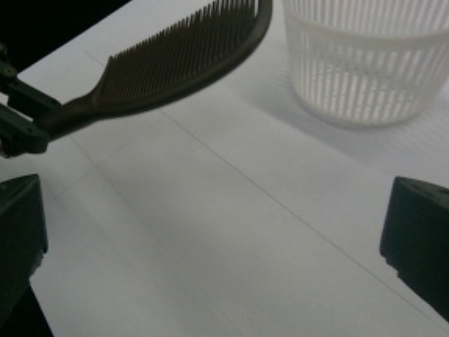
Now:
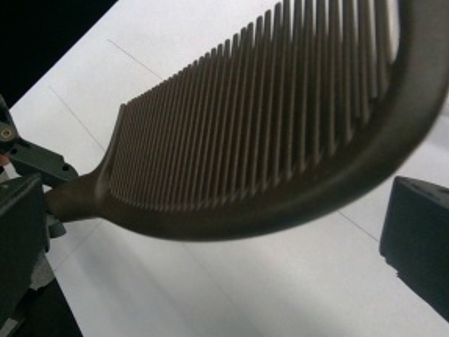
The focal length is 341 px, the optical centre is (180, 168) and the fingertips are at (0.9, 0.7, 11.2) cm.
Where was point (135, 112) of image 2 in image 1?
[124, 57]
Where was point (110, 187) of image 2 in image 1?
[102, 99]
